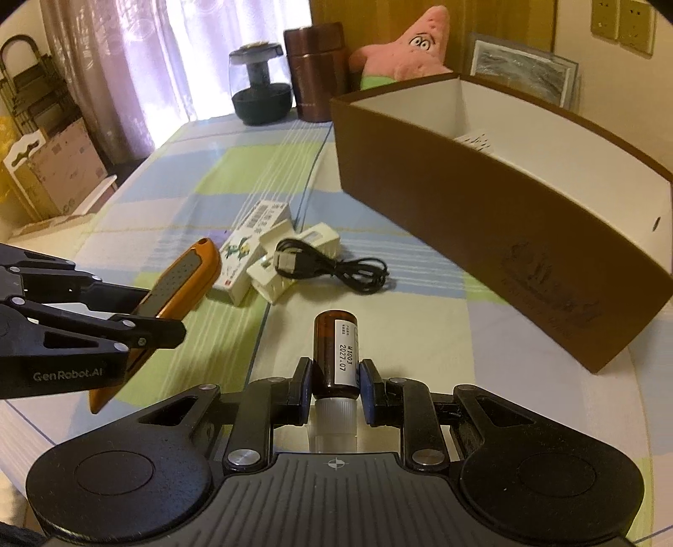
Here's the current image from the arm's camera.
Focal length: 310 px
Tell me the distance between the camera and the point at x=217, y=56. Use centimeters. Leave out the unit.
113.2
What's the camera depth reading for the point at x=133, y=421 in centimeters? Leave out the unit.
6.1
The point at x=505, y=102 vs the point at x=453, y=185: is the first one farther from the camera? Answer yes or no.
Yes.
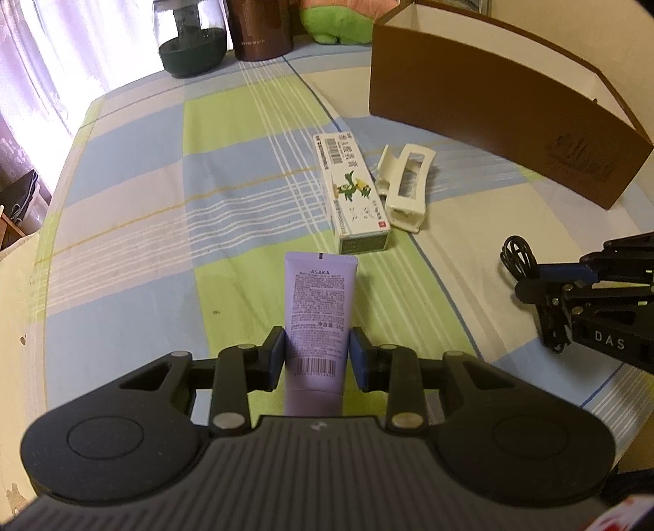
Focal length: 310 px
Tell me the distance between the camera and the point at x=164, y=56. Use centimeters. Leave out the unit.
37.2
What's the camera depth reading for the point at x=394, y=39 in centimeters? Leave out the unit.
23.4
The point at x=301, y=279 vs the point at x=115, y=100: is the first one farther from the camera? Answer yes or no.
No.
